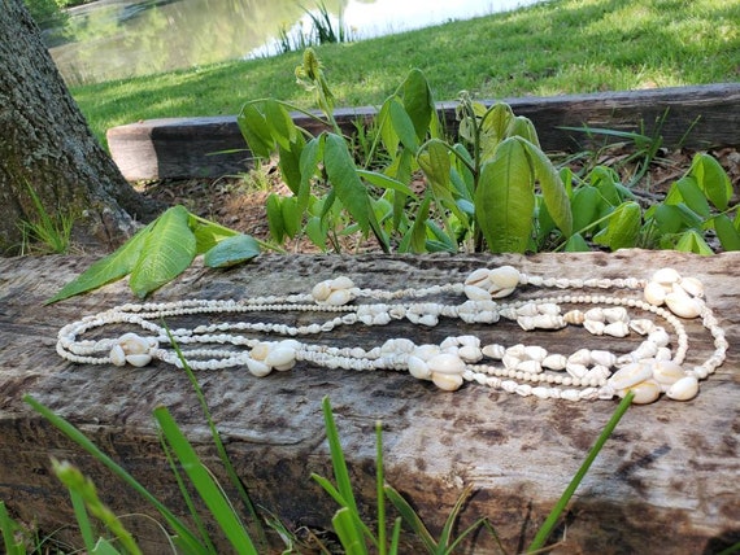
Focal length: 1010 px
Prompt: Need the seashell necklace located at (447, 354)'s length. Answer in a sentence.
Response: From one end to the other, the seashell necklace located at (447, 354) is roughly 16.4 inches.

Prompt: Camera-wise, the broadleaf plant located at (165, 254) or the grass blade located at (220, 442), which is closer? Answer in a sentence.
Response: Weighing the broadleaf plant located at (165, 254) against the grass blade located at (220, 442) for camera distance, the nearer is the grass blade.

